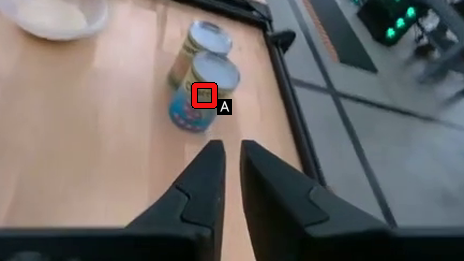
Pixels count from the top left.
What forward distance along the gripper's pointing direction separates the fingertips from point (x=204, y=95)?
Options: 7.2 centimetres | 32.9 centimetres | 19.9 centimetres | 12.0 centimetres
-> 32.9 centimetres
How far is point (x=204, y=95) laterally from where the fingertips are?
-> 0.7 centimetres to the left
